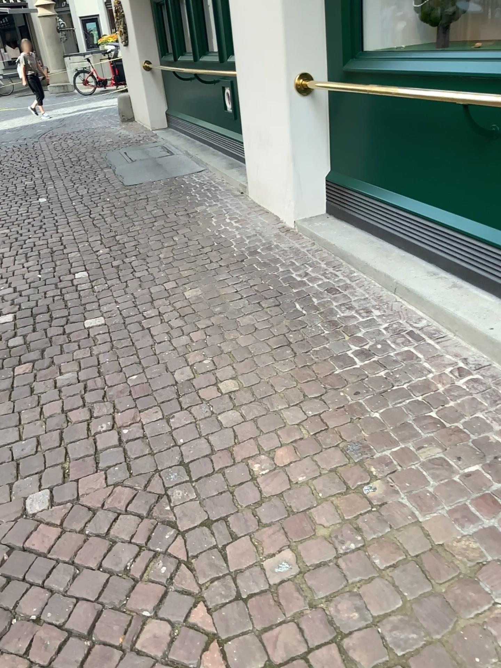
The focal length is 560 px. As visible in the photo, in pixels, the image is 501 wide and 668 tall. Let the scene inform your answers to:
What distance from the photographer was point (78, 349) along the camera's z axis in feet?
9.94

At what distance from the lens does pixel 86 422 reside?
8.07 feet

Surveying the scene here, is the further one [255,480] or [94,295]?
[94,295]

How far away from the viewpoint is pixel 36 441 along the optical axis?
2383mm

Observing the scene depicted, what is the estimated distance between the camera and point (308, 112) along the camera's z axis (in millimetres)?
3883

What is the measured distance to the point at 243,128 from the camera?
460 centimetres

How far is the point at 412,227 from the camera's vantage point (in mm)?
3240

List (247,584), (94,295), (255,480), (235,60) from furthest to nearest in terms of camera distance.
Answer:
1. (235,60)
2. (94,295)
3. (255,480)
4. (247,584)

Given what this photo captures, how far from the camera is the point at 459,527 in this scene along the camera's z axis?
5.68 ft

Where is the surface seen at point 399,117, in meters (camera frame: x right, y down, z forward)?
(0.85, -1.18, 3.13)

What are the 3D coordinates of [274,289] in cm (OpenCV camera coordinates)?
(15, -22, 336)

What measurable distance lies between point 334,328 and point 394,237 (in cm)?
91

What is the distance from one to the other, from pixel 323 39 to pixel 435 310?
2.01 meters

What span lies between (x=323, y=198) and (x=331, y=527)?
2890 mm

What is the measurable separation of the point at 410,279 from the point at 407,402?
99cm

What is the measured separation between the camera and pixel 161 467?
2.16m

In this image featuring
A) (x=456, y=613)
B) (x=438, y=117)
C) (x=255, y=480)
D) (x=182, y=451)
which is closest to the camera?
(x=456, y=613)

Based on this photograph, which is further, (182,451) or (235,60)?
(235,60)

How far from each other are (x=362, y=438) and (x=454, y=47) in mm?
2032

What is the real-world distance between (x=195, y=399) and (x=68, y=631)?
1.10 meters

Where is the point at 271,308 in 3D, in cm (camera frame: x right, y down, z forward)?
(13, -11, 316)

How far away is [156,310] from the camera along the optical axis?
3.32 meters

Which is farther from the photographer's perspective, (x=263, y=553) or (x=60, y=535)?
(x=60, y=535)
